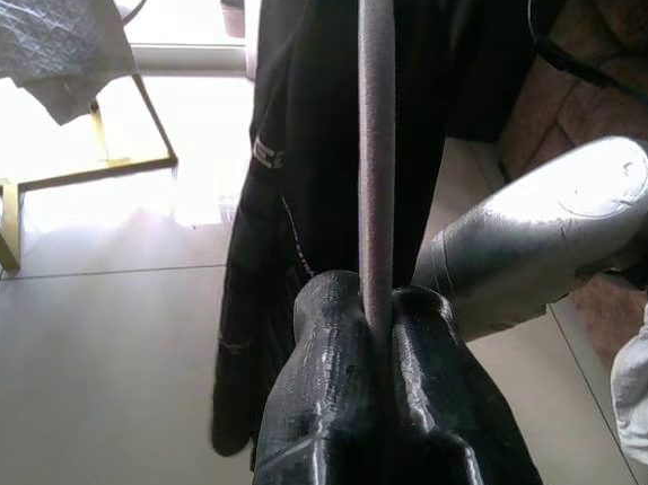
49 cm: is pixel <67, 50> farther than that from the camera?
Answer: yes
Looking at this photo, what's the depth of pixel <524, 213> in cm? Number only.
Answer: 29.3
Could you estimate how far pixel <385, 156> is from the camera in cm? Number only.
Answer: 7.5
